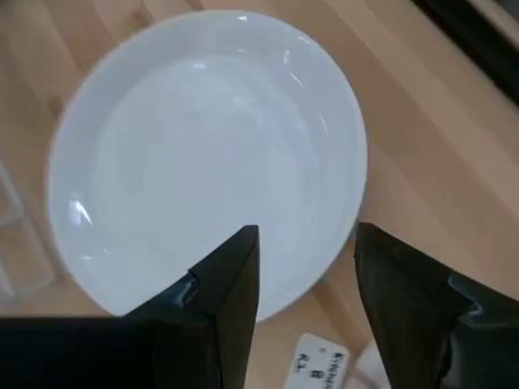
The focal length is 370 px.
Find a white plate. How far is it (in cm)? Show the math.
Location: (209, 144)
Edges: (51, 157), (365, 170)
Apparent size = √((365 − 51)² + (170 − 157)²) = 314 px
Actual size ≈ 22.7 cm
Distance = focal length × actual size ÷ apparent size = 370 × 22.7 ÷ 314 = 26.7 cm
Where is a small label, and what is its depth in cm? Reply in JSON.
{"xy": [317, 368], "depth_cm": 24.5}
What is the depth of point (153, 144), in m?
0.289
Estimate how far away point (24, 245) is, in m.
0.311
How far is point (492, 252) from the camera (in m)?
0.241
